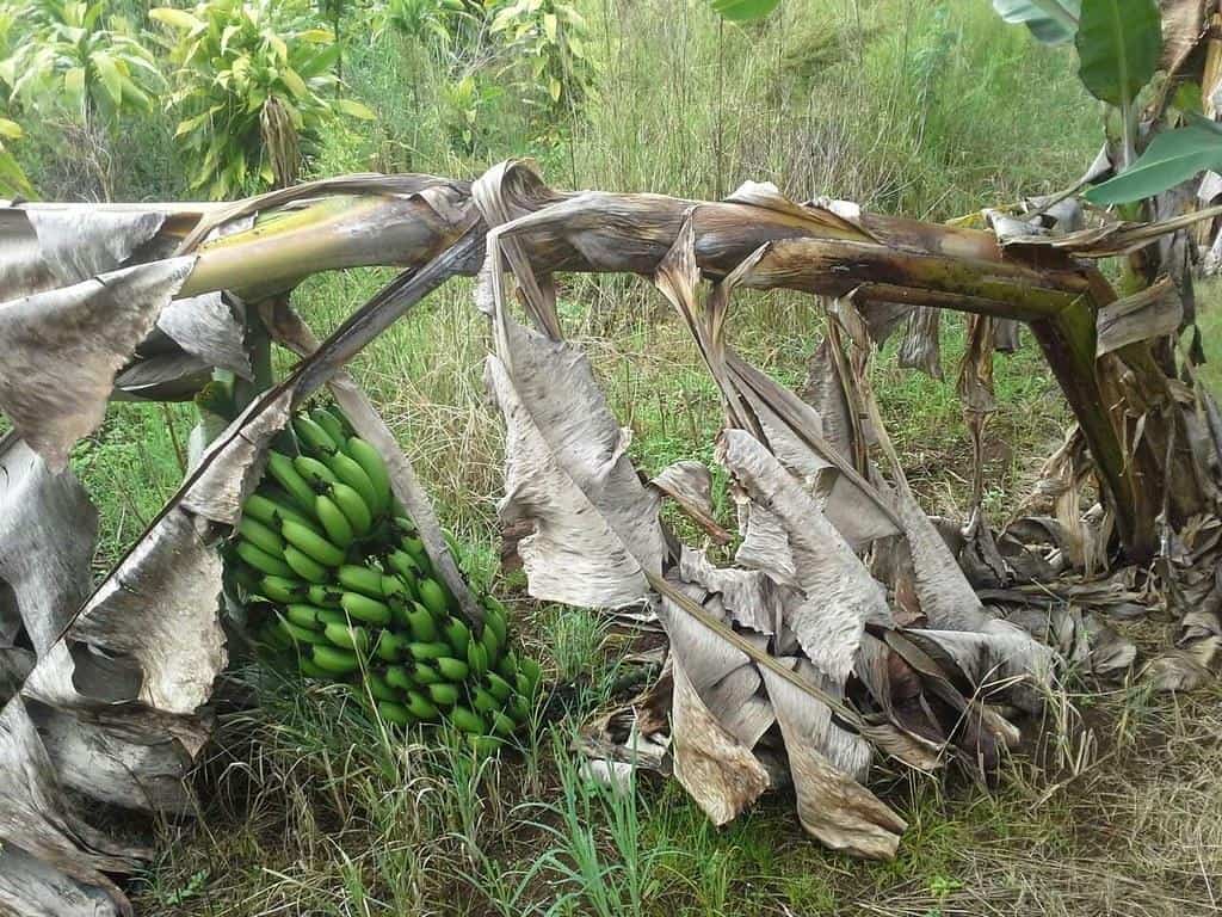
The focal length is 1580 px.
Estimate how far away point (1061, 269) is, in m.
3.11
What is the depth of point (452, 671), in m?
2.96
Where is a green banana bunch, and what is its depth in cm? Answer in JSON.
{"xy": [369, 594], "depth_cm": 288.2}
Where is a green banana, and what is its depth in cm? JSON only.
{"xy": [371, 471], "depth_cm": 289.2}
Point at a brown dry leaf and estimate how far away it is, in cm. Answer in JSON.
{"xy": [571, 474], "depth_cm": 264.7}
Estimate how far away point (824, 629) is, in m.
2.79
